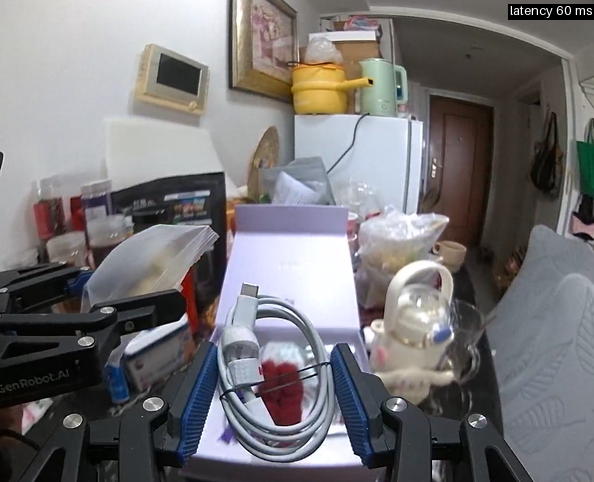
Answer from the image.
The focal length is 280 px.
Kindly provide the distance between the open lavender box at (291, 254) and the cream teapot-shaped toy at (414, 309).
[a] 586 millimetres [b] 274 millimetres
b

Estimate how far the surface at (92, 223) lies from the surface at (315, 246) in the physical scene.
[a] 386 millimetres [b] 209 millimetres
a

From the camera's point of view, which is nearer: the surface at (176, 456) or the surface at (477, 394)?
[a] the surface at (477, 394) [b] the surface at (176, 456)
b

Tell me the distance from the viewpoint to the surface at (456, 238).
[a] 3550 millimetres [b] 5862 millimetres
a

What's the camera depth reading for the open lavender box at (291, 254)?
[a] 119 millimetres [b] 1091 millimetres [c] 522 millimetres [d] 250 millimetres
c

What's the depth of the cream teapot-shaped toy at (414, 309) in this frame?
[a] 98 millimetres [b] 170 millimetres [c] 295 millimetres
c

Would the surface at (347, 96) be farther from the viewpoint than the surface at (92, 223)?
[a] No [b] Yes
b

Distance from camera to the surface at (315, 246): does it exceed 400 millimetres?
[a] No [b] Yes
b

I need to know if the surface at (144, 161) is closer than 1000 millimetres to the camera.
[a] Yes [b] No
a

